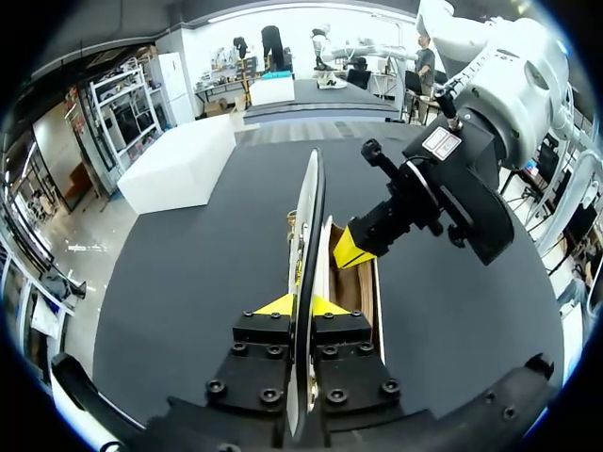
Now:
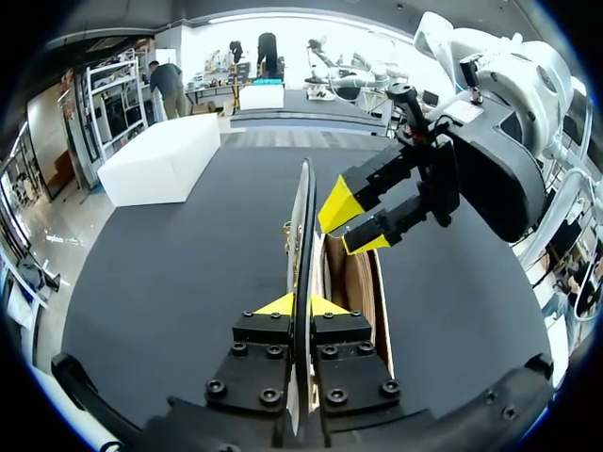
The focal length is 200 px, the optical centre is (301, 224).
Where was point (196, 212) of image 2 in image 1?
[217, 213]
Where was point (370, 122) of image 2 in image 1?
[383, 108]
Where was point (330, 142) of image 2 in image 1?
[344, 133]
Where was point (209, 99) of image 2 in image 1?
[220, 96]
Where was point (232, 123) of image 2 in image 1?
[245, 120]
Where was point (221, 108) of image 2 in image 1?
[233, 104]
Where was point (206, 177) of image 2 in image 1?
[225, 178]
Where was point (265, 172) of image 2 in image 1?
[281, 169]
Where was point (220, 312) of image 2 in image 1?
[245, 306]
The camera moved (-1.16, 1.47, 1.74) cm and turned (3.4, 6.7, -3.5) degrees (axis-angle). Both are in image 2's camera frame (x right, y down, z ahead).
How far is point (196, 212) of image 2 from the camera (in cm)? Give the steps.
Same point in image 1: (217, 213)
Lens distortion: too large to triangulate
Depth ≈ 44.3 cm
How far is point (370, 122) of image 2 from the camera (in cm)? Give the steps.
Same point in image 1: (383, 108)
Lens distortion: too large to triangulate
Depth ≈ 118.9 cm
